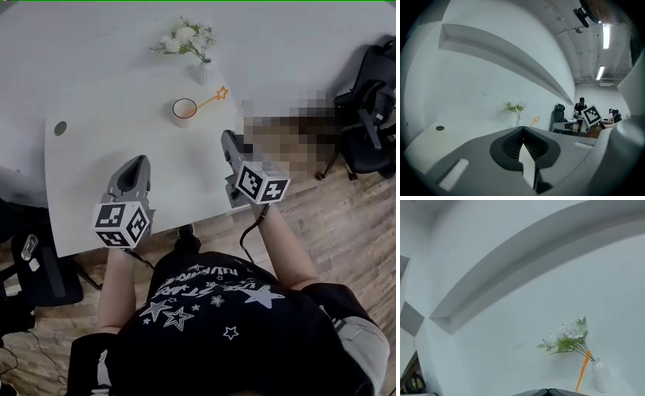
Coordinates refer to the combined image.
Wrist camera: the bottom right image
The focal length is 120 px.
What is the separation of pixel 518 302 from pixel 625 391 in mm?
621

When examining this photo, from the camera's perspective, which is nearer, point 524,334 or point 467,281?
point 524,334

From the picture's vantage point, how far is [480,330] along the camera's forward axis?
0.707 m

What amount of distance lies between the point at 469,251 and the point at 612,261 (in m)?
0.725

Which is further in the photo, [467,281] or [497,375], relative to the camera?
[467,281]

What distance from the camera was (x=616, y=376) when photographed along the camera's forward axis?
0.299 m

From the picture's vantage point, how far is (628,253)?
411 millimetres

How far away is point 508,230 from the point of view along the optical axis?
54.6cm

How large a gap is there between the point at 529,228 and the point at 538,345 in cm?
53.2

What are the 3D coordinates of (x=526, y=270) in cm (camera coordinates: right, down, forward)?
(2.0, -14.4, 63.5)

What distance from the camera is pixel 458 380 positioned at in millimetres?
666

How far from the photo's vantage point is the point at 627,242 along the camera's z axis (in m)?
0.426

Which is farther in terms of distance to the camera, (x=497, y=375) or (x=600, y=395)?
(x=497, y=375)

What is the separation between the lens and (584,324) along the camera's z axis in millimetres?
307

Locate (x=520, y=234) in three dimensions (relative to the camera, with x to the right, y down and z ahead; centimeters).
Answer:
(-1.6, -28.3, 52.6)

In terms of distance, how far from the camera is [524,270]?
64.3cm

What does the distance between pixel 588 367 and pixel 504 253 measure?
66.3 centimetres
